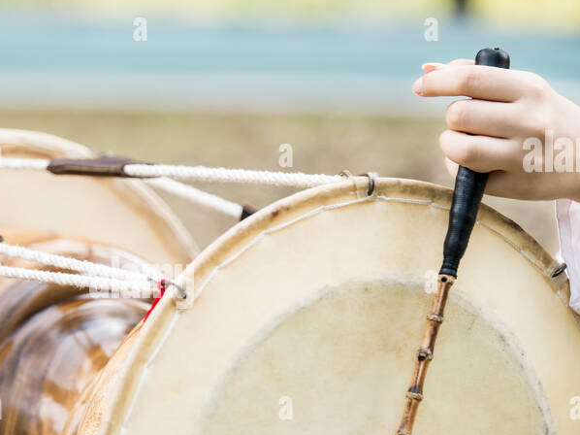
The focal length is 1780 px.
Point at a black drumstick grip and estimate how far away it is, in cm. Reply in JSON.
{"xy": [467, 189], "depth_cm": 116.1}
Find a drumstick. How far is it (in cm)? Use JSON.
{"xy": [428, 339], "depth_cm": 116.8}
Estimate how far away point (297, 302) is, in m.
1.162
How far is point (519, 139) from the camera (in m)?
1.153
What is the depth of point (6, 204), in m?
1.552
